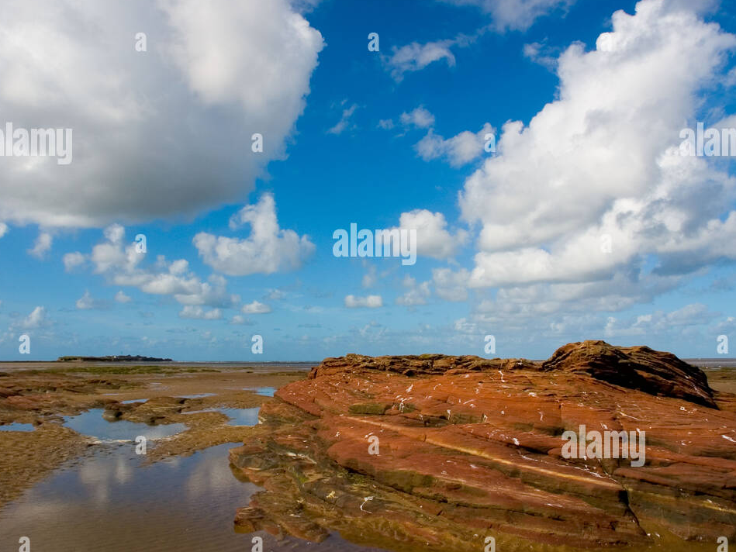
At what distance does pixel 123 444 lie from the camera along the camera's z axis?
30552 millimetres

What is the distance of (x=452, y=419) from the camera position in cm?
2154

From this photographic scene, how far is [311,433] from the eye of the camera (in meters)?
26.0

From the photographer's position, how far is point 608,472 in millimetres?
16538

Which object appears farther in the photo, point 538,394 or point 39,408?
point 39,408

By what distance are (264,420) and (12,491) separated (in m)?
15.4

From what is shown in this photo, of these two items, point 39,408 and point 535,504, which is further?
point 39,408

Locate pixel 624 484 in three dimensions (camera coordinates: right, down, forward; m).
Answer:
(9.07, 7.41, 15.88)

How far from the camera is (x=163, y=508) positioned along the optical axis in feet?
60.0

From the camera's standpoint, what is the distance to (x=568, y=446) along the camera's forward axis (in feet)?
58.2

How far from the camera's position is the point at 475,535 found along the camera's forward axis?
578 inches

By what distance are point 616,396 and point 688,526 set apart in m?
8.35

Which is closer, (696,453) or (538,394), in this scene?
(696,453)

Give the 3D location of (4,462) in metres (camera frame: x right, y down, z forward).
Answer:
(-19.31, 10.03, 24.51)

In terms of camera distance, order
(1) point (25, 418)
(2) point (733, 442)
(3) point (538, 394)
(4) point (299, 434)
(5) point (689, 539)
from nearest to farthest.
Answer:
(5) point (689, 539) → (2) point (733, 442) → (3) point (538, 394) → (4) point (299, 434) → (1) point (25, 418)

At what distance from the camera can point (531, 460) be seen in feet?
55.9

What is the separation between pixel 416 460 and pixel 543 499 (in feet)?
16.6

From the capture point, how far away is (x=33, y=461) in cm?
2507

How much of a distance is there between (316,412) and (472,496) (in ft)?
49.7

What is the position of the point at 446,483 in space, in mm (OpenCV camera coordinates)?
(2916, 7732, 16735)

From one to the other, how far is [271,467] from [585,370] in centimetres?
1774

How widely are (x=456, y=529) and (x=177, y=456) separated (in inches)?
743

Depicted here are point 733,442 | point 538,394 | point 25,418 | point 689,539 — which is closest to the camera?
point 689,539
